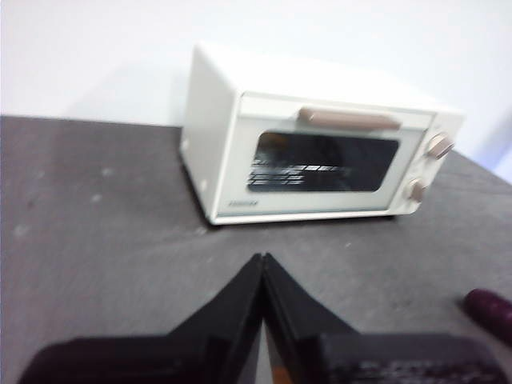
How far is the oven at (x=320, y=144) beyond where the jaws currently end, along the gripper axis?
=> 35.1 centimetres forward.
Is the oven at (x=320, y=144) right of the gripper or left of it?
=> Should be right.
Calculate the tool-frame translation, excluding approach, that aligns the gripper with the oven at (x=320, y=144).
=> Shift 7.3 centimetres right and 3.4 centimetres down.
